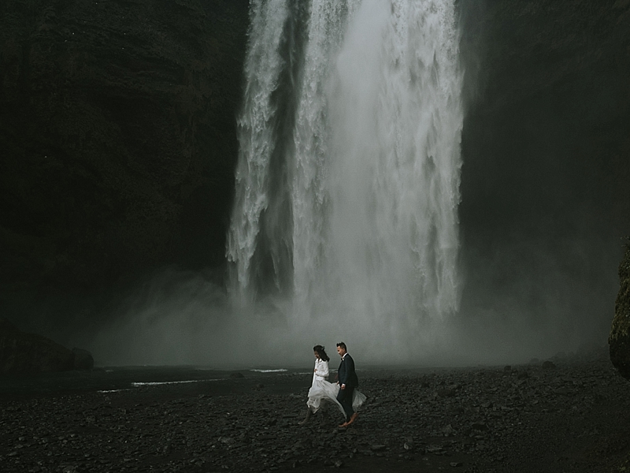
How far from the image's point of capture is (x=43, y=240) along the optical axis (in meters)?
26.3

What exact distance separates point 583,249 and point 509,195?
14.5 ft

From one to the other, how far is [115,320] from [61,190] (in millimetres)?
7371

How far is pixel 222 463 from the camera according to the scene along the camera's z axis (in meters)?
6.58

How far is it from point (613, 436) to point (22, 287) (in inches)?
1038

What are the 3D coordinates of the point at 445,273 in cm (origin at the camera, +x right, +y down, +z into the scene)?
(606, 170, 2468)

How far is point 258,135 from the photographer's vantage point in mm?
29968

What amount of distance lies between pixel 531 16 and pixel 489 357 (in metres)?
16.5

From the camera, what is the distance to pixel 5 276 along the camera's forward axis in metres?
25.4

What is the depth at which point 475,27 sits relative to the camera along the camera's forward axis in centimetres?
2733

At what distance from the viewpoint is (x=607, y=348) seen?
17470mm

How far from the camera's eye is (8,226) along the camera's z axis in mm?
25482

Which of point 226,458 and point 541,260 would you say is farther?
point 541,260

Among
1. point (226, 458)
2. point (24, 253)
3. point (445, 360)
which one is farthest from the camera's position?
point (24, 253)

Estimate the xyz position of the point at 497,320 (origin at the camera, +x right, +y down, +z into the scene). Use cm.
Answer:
(924, 425, 2685)

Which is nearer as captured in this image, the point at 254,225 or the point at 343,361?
the point at 343,361

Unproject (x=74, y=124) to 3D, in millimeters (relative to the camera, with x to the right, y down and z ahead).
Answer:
(-11686, -5413, 26103)

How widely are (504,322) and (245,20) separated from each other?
22403 millimetres

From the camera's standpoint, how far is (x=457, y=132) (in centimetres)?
2611

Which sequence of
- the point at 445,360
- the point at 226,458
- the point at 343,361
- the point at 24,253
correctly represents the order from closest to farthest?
the point at 226,458 → the point at 343,361 → the point at 445,360 → the point at 24,253

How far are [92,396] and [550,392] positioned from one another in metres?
9.85

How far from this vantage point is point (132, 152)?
27562 mm
